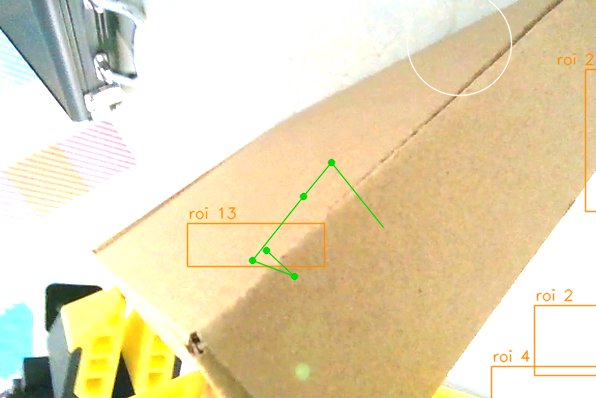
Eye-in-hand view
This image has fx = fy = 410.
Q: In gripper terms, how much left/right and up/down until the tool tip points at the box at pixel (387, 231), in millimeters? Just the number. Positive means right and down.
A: [15, -40]
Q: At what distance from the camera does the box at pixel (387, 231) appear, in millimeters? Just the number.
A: 77
